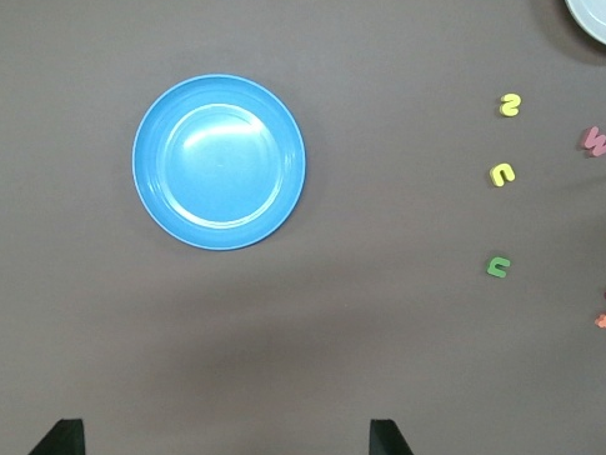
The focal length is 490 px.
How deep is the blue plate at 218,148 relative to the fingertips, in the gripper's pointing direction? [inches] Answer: about 16.3 inches
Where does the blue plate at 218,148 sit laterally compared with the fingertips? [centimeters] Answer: 3.8 centimeters to the left
